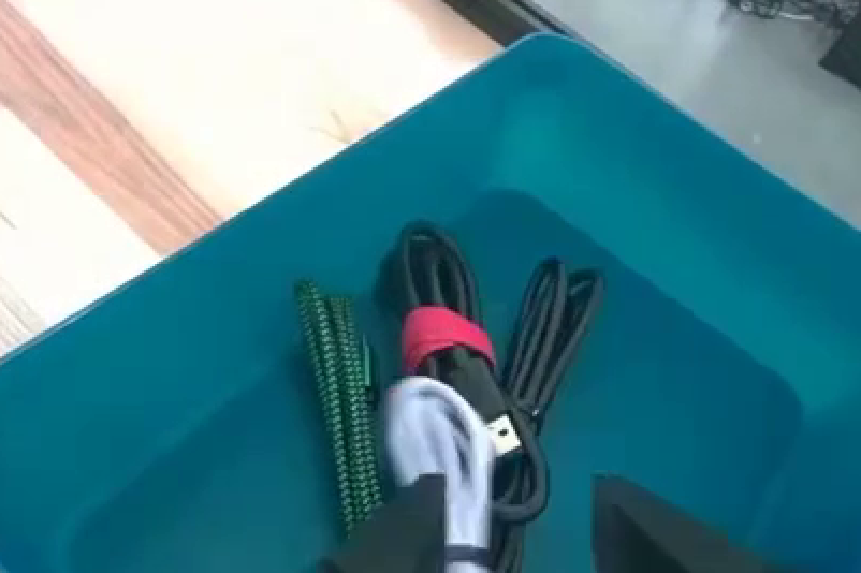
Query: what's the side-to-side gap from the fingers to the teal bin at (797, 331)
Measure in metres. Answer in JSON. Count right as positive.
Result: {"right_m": 0.126}
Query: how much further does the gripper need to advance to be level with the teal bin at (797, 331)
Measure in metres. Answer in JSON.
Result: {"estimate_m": 0.170}
